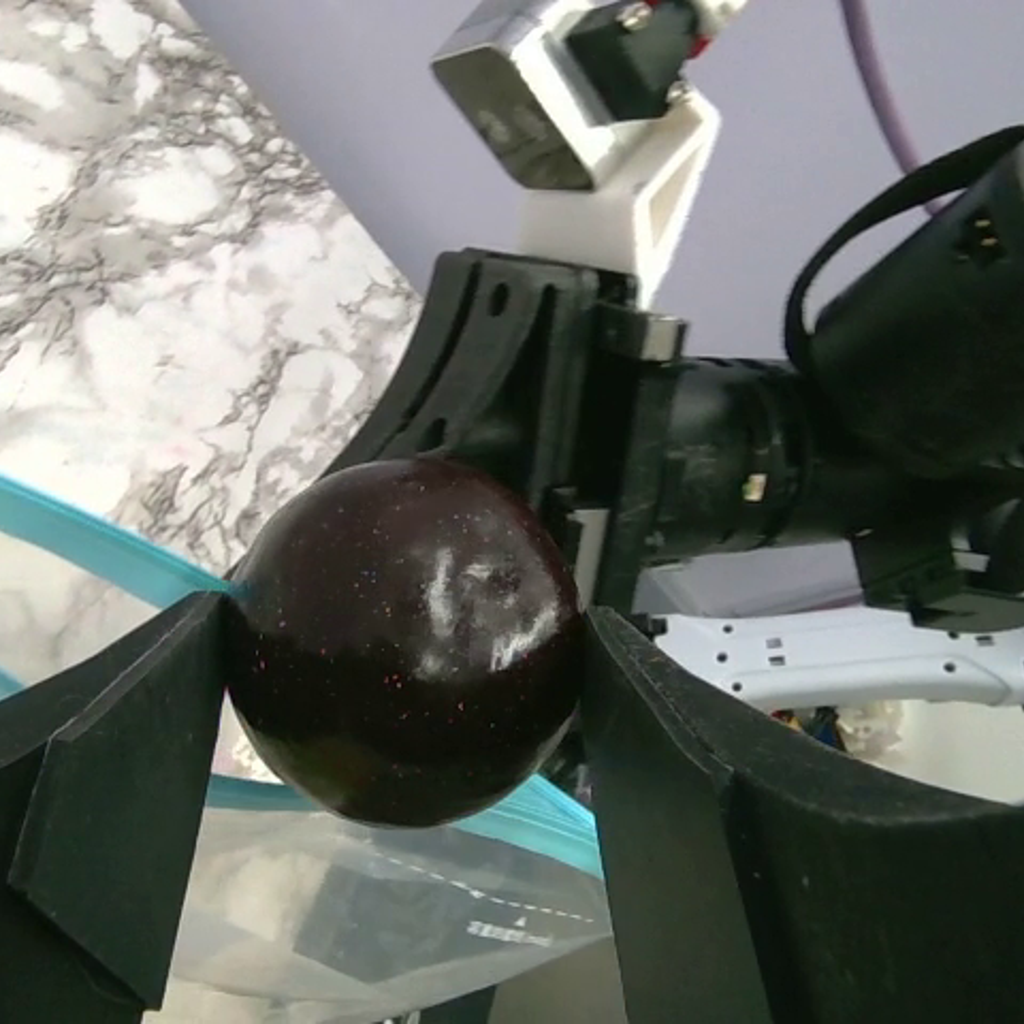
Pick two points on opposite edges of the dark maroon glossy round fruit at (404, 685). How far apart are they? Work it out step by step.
True span ≈ 5.9 cm
Opposite edges: (404, 459), (404, 824)
Span in the image = 824 - 459 = 365 px
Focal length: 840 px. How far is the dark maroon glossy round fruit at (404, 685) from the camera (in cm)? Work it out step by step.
Depth = focal length · true span / span in the image = 840 · 5.9 / 365 = 13.6 cm
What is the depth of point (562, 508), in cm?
18.8
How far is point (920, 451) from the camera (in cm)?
20.1
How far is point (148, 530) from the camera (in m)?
0.459
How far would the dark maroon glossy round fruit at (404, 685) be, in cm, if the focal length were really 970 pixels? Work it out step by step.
Depth = focal length · true span / span in the image = 970 · 5.9 / 365 = 15.7 cm
